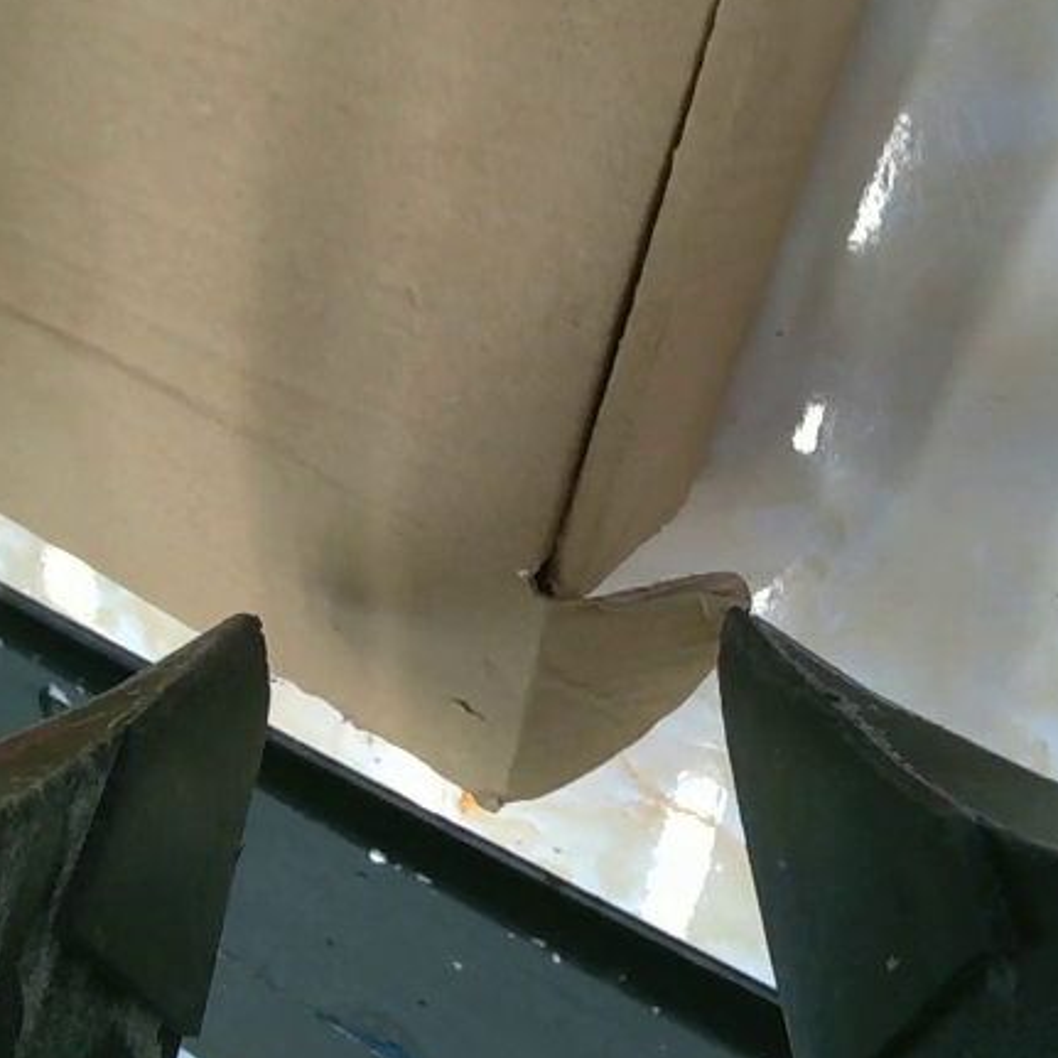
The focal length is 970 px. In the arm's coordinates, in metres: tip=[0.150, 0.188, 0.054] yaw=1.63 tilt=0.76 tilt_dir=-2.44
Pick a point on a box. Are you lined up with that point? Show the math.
Box: pixel (305, 254)
Spot straight below the gripper: (496, 631)
Offset right in the image ≈ -0.024 m
Offset up in the image ≈ 0.057 m
Image right, in the arm's axes = (cos(yaw), sin(yaw)) = (cos(1.63), sin(1.63)) = (-0.059, 0.998)
Image up, in the arm's axes = (-sin(yaw), cos(yaw)) = (-0.998, -0.059)
Move = offset right × image right + offset up × image up = -0.024 × (-0.059, 0.998) + 0.057 × (-0.998, -0.059) = (-0.055, -0.027) m
Goal = tip + move = (0.150, 0.188) + (-0.055, -0.027) = (0.095, 0.161) m
Length of the move = √((-0.055)² + (-0.027)²) = 0.061 m
Lined up (within 0.02 m)? 0.061 ≥ 0.02, so no
